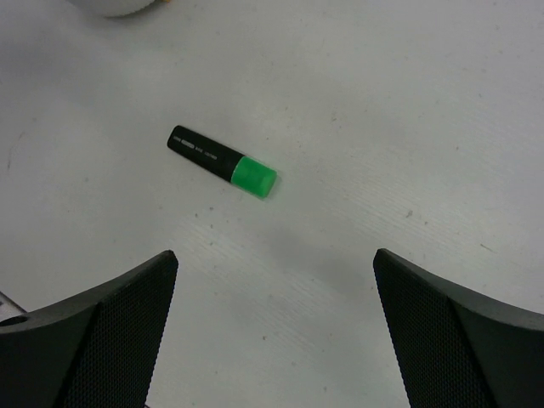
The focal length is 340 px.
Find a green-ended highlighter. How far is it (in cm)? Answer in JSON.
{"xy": [227, 163], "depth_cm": 28.6}
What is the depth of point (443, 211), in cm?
26.9
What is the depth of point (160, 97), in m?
0.319
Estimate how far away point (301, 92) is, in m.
0.295
